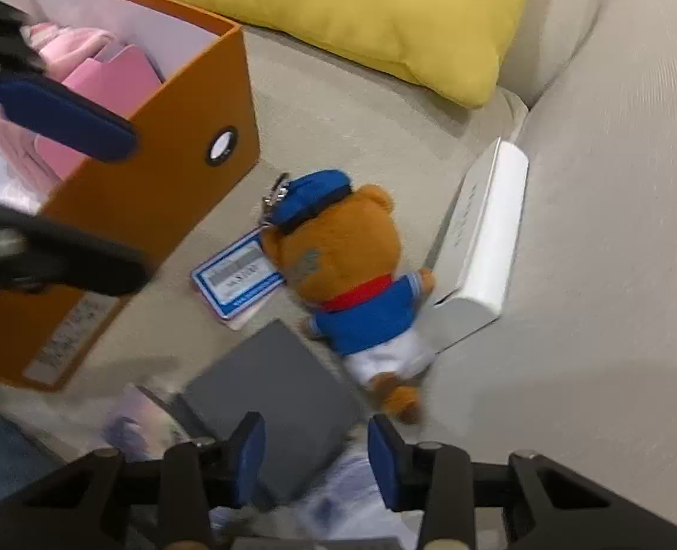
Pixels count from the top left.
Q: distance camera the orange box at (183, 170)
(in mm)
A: 237 mm
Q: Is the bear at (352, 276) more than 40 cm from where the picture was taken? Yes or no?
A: No
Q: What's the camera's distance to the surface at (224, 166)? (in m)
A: 0.27 m
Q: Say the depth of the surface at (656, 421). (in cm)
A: 11 cm
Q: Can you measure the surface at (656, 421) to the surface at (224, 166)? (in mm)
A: 265 mm
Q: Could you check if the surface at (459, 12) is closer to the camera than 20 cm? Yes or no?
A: No
